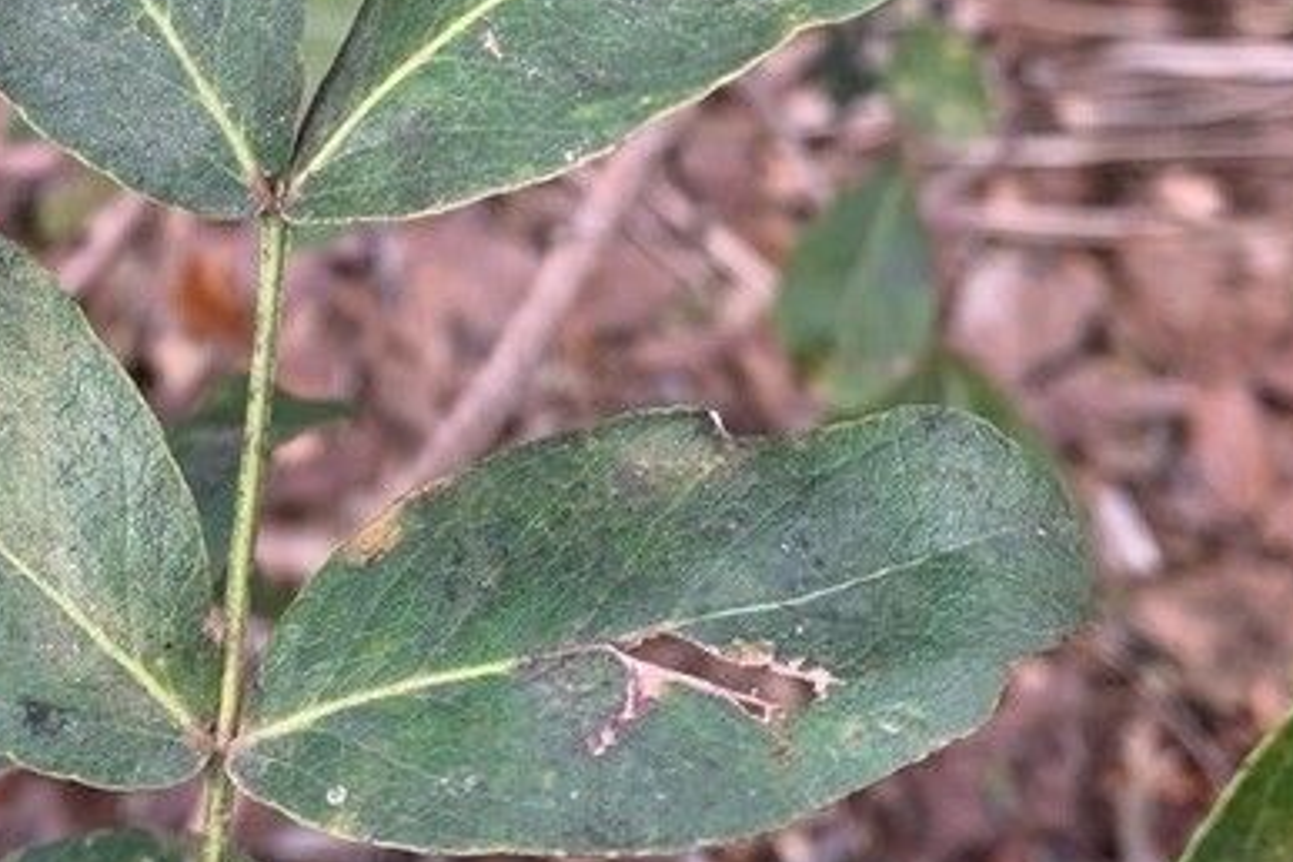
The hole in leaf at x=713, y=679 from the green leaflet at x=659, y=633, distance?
0.5 cm.
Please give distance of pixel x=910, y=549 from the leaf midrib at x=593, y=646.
2.3 cm.
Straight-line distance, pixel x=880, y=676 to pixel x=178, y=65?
6.7 cm.
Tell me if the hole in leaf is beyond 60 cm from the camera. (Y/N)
N.
